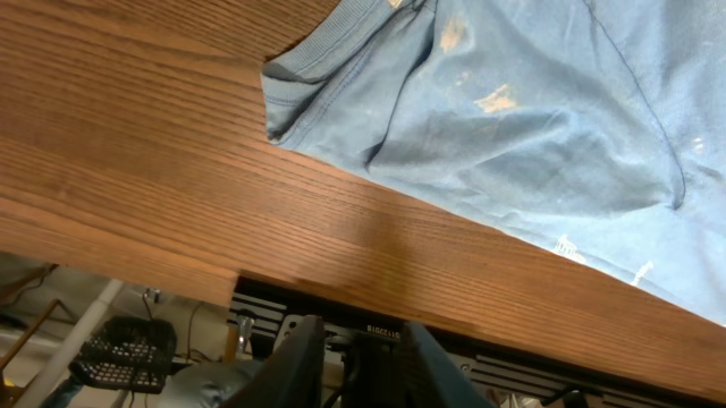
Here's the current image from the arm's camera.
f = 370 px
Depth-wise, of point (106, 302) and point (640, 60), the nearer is point (640, 60).
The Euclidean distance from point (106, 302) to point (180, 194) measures 1.709 meters.
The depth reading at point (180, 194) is 0.287 meters.
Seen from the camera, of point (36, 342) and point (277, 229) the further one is point (36, 342).
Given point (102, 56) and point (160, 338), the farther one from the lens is point (160, 338).
